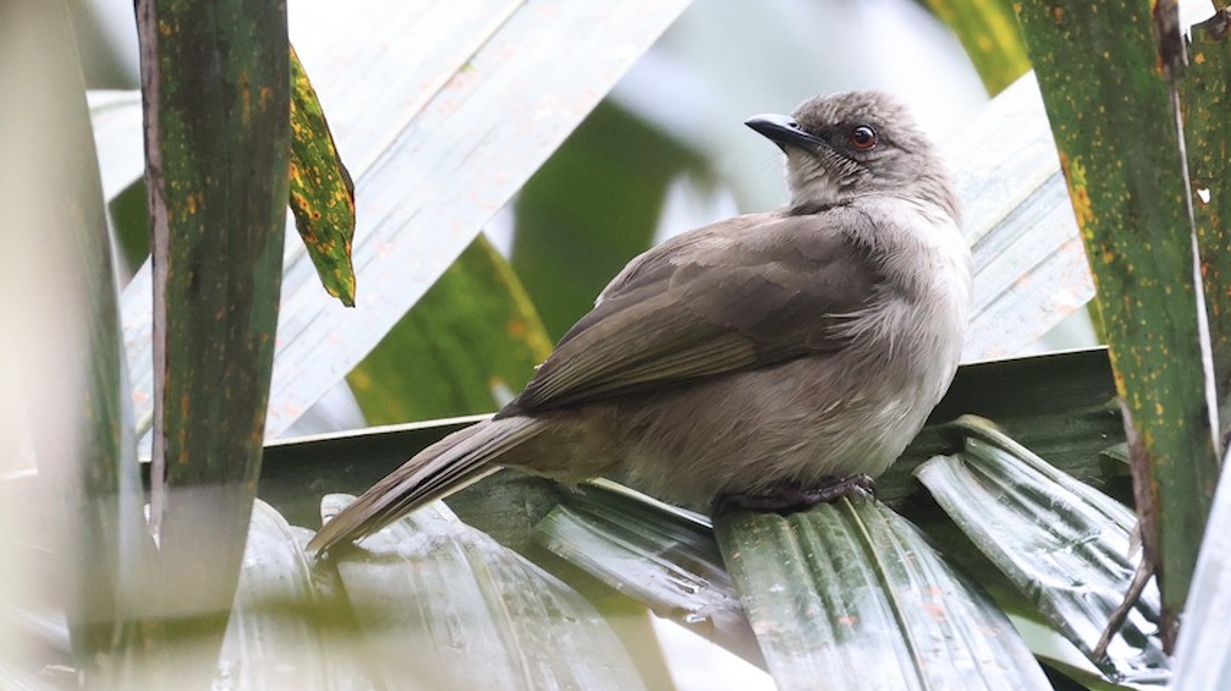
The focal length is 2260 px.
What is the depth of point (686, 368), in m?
0.468
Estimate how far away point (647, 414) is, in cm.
46.8
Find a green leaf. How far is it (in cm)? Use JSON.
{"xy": [524, 54], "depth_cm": 41.8}
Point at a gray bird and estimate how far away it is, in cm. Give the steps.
Location: (746, 342)
Edge pixels: (316, 550), (954, 218)
Size in pixels = √((954 − 316)² + (550 − 218)²) = 719 px
Real size ≈ 15.1 cm
Depth = focal length × real size / size in pixels = 2260 × 15.1 / 719 = 47.5 cm
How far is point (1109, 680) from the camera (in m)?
0.291
